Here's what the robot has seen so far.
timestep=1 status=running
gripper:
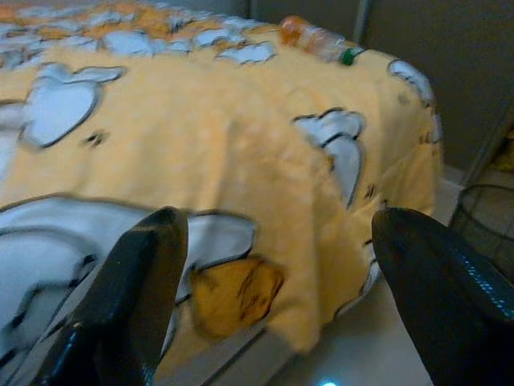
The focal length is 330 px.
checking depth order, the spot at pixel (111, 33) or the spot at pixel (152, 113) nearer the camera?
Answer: The spot at pixel (152, 113).
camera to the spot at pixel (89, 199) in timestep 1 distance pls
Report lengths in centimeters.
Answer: 29 centimeters.
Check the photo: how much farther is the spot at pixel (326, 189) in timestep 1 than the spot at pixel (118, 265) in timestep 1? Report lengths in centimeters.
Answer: 32 centimeters.
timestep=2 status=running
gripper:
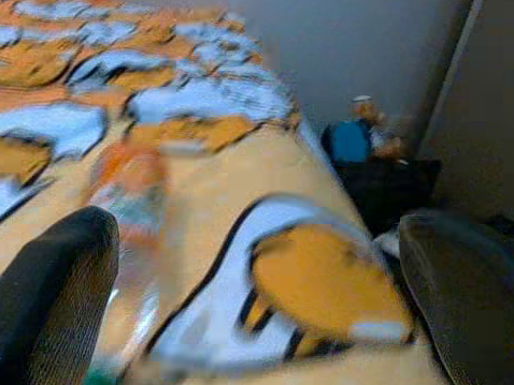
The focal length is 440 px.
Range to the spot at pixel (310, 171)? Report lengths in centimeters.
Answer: 44 centimeters.
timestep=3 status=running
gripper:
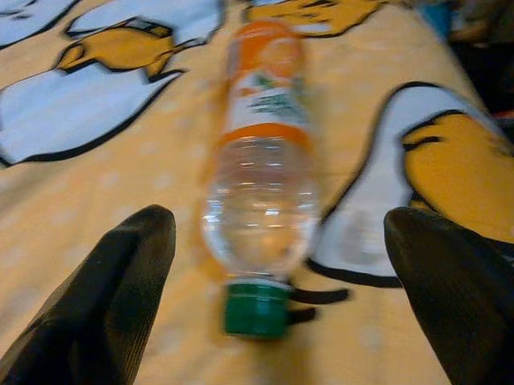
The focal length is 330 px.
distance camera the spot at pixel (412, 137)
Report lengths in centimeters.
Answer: 21 centimeters.
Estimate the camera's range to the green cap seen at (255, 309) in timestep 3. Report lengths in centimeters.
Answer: 14 centimeters.
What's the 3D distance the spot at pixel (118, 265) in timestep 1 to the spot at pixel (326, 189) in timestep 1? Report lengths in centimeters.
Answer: 34 centimeters.
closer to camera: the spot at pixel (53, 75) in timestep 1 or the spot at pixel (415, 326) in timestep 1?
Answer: The spot at pixel (415, 326) in timestep 1.
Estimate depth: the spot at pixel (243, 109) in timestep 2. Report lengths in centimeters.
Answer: 54 centimeters.
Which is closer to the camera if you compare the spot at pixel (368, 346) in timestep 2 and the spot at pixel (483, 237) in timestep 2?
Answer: The spot at pixel (483, 237) in timestep 2.
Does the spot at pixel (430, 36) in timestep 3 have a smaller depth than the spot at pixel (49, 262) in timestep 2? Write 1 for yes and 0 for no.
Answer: 0
